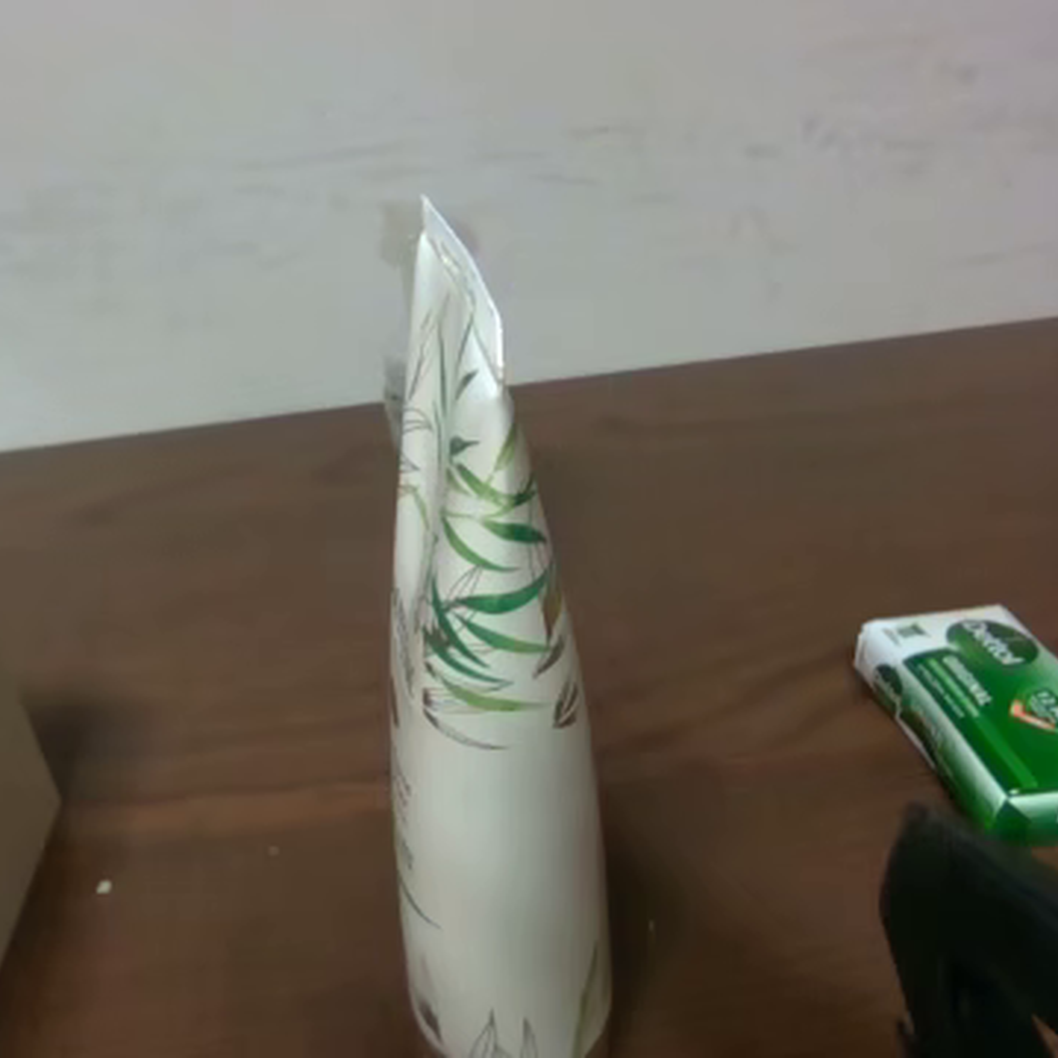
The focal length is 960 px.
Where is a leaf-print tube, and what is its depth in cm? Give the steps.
Position in the image: (495, 806)
Edge pixels: (394, 636), (567, 626)
Apparent span = √((567 - 394)² + (636 - 626)²) = 173 px
Actual span ≈ 3.2 cm
Distance from the camera = focal length · actual span / apparent span = 960 · 3.2 / 173 = 17.8 cm
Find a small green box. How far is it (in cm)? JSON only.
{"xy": [1050, 768], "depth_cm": 27.4}
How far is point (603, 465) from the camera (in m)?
0.512
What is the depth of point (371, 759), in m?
0.342
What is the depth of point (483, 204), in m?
0.546
